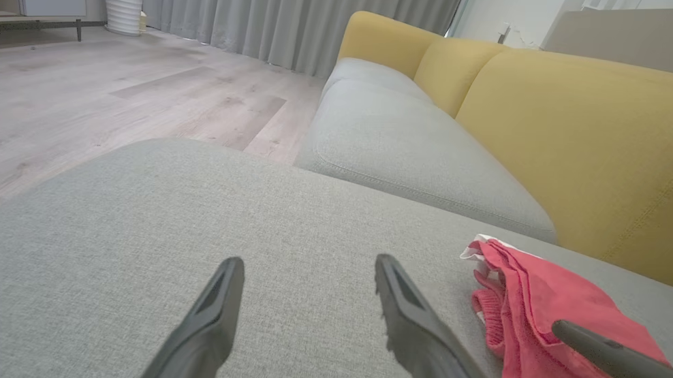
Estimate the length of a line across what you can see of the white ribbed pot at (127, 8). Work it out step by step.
Physical size ~ 27.7 cm
Edge pixels: (106, 6), (140, 10)
Size in the image = sqrt((140 - 106)**2 + (10 - 6)**2) = 34 px
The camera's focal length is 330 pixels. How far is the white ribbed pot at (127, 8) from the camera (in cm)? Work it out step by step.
Distance = focal length * physical size / size in the image = 330 * 27.7 / 34 = 268.9 cm
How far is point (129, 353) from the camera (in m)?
0.192
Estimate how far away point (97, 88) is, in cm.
158.6
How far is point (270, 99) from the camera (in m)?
2.278
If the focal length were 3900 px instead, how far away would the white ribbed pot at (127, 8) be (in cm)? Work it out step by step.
Distance = focal length * physical size / size in the image = 3900 * 27.7 / 34 = 3177.4 cm
